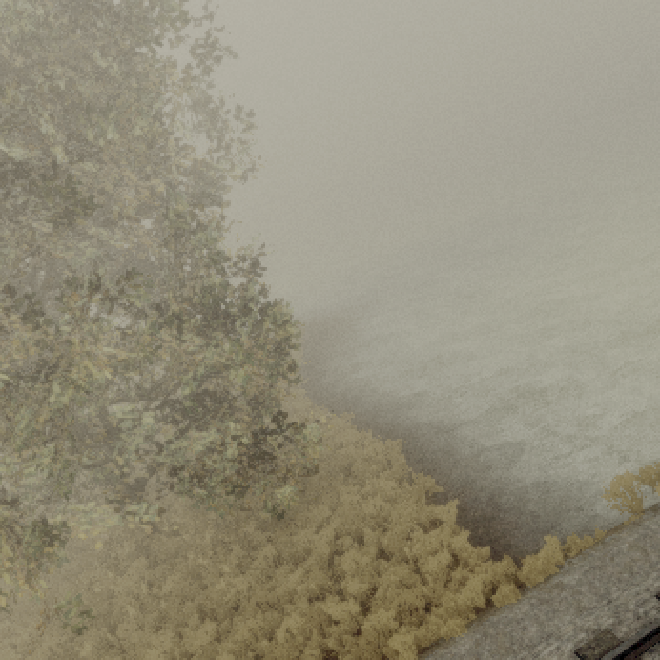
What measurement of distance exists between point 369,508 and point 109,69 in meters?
9.47

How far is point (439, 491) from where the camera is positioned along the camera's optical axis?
521 inches

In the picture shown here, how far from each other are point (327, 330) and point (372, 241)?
24138 mm

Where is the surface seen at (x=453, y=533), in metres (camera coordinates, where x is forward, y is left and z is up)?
(11.60, -2.42, -4.01)

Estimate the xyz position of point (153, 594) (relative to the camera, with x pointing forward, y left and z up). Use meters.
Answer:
(12.97, 3.83, -5.78)

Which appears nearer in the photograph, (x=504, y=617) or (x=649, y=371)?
(x=504, y=617)

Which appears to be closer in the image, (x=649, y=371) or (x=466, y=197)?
(x=649, y=371)

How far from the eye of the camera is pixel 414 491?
42.4 ft

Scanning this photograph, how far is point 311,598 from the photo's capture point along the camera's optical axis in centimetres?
1135

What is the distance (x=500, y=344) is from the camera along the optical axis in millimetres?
20603

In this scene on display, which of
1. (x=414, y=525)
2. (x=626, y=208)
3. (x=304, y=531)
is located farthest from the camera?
(x=626, y=208)

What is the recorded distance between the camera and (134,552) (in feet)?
48.3

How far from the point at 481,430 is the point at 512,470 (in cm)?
225

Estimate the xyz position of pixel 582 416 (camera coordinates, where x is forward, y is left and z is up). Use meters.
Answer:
(14.40, -6.11, -2.13)

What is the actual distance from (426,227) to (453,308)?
23.5 meters

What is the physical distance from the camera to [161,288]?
13122mm

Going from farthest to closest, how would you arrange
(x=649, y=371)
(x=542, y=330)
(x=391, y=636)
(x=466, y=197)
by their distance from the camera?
1. (x=466, y=197)
2. (x=542, y=330)
3. (x=649, y=371)
4. (x=391, y=636)

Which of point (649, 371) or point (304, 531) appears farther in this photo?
point (649, 371)

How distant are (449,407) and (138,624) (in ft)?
31.7

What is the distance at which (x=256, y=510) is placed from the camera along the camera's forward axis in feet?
47.9

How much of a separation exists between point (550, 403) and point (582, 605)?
7835 mm
